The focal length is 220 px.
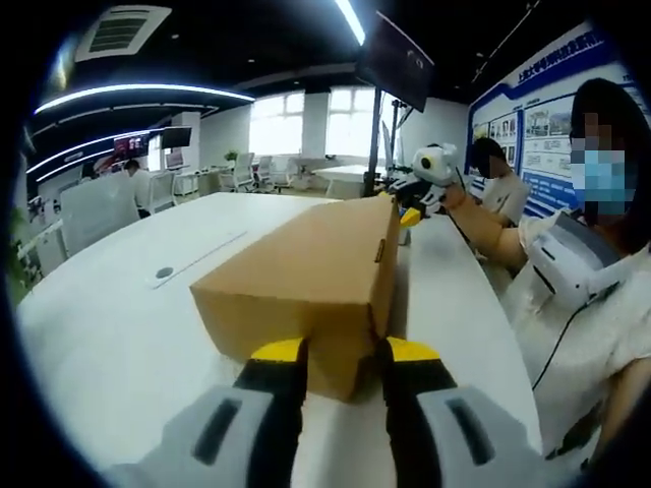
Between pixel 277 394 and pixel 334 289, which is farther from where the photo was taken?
pixel 334 289

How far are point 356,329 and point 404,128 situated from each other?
4628 mm

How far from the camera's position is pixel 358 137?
405.6 cm

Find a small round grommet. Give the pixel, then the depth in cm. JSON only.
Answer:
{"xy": [166, 272], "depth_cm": 30.0}

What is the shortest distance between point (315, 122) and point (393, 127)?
3298 mm

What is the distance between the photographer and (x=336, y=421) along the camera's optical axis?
0.14 metres

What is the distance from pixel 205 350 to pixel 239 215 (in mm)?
526

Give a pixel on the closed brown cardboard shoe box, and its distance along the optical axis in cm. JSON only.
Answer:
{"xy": [305, 280], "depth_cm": 12.8}

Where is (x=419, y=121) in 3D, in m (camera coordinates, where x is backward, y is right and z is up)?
(-3.657, 1.628, 2.591)

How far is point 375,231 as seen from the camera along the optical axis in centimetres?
20.0

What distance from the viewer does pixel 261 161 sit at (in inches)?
144.47

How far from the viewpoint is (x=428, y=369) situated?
7.5 centimetres

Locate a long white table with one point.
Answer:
[122, 336]

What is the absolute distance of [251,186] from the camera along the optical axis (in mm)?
3396

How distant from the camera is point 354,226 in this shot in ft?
0.73

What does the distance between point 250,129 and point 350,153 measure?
104.39 inches

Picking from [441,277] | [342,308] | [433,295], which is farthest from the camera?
[441,277]

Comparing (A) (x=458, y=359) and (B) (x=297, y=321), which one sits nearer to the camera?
(B) (x=297, y=321)

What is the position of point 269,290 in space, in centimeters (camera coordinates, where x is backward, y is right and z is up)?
(-12.1, -4.3, -2.6)

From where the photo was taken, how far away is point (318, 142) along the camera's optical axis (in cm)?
426.3
